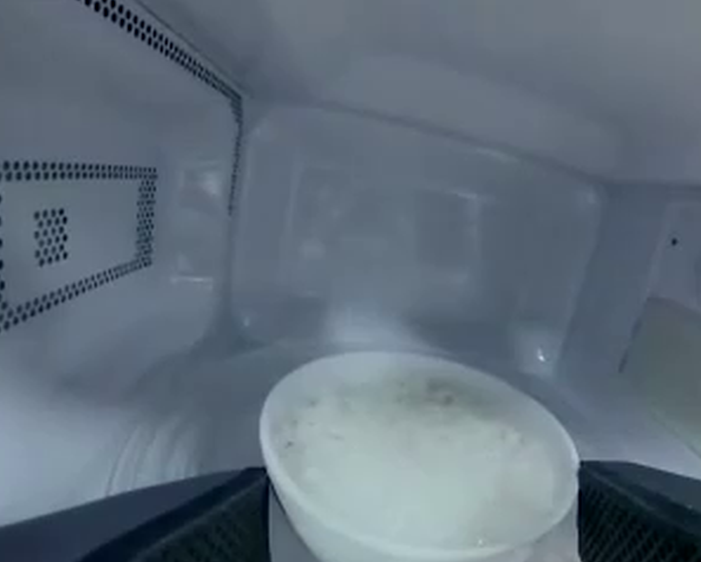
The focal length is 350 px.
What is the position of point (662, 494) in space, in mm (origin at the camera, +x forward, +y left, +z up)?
(46, -59, -43)

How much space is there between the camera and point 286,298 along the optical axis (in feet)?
0.92

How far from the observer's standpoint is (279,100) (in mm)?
234

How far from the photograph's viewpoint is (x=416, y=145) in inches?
9.89

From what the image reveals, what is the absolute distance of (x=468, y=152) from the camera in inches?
9.86

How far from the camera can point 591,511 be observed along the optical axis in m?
0.06

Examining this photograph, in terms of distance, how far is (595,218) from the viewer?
10.00 inches

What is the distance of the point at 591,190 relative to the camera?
25.0cm

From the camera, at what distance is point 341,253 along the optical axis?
0.28m

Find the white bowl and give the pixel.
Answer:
(416,445)
